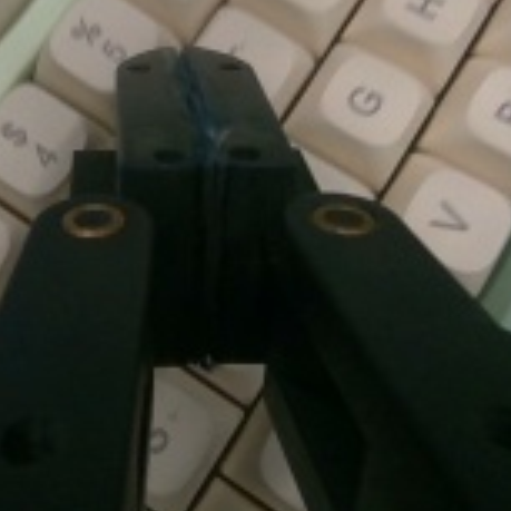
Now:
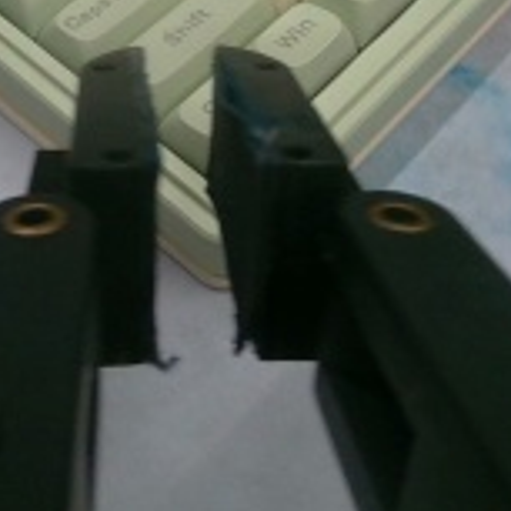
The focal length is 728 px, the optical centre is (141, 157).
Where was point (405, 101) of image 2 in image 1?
out of view
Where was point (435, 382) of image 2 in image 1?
on the gripper
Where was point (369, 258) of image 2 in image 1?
on the gripper
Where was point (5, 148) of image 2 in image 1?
out of view
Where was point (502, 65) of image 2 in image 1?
out of view
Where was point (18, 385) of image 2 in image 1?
on the gripper
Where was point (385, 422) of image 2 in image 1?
on the gripper
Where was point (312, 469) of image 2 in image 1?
out of view
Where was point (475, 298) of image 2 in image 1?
on the gripper
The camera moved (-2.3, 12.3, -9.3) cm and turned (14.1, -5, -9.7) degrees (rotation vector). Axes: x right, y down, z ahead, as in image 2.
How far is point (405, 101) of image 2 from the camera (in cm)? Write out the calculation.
Match in image 1: out of view, so can't triangulate
Depth ≈ 16.6 cm
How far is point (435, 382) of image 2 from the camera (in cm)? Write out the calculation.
Match in image 1: it moves with the camera, so can't triangulate
Depth ≈ 5.8 cm
